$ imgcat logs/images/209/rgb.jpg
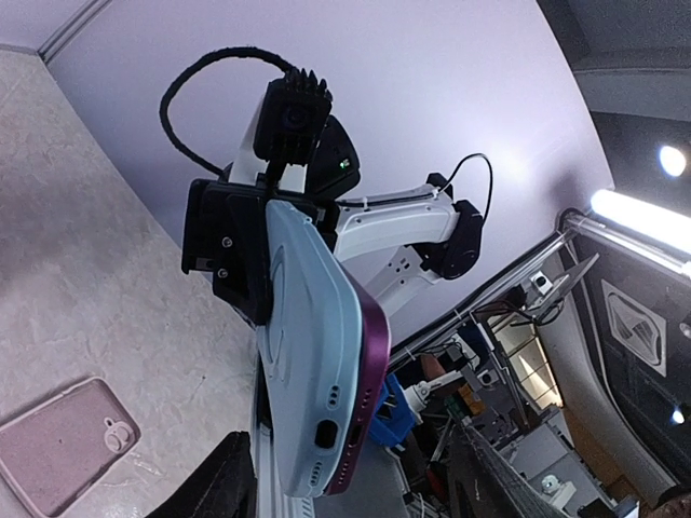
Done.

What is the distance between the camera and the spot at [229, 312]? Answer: 682 mm
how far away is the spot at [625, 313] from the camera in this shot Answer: 3169 mm
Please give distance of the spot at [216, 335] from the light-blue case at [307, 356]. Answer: 530 mm
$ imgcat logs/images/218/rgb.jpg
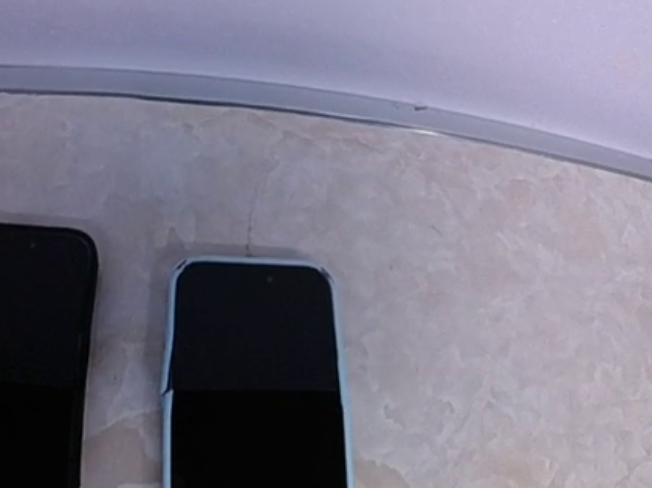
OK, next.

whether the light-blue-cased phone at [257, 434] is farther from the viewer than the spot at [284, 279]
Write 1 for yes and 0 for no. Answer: 0
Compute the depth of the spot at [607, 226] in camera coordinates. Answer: 348 mm
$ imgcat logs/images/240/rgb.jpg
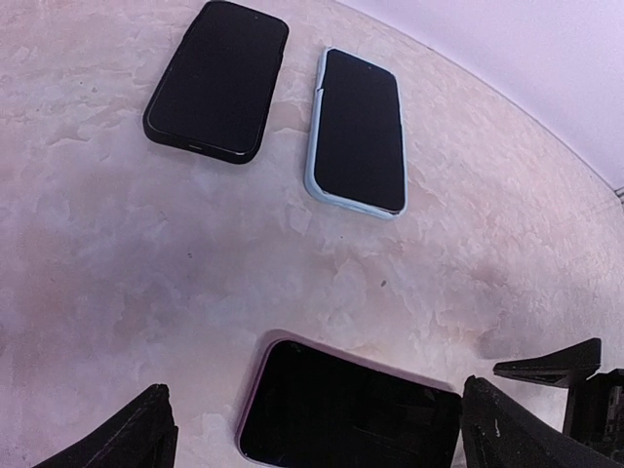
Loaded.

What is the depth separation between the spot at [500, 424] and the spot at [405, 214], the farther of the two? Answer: 181 mm
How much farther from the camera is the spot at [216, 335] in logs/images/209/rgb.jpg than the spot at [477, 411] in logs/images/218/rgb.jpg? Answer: 329 mm
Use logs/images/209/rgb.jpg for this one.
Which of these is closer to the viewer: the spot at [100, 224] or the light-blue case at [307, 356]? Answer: The light-blue case at [307, 356]
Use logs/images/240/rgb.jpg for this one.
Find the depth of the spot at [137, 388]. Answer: 145 mm
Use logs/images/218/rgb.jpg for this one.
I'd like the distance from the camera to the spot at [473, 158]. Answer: 336 mm
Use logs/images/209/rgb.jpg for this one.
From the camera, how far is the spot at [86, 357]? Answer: 303 mm
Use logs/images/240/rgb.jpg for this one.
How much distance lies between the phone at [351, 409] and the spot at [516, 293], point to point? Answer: 199 mm
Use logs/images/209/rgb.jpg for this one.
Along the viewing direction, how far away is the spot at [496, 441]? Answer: 3358 mm
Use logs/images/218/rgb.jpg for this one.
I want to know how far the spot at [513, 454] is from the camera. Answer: 246 mm
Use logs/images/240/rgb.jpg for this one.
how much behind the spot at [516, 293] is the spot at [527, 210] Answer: 55 mm
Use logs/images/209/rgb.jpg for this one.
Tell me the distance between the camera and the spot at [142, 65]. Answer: 586 mm
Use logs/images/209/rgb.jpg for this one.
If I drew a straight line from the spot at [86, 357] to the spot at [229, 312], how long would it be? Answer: 381 mm
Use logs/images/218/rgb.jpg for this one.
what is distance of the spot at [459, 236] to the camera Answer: 301 mm
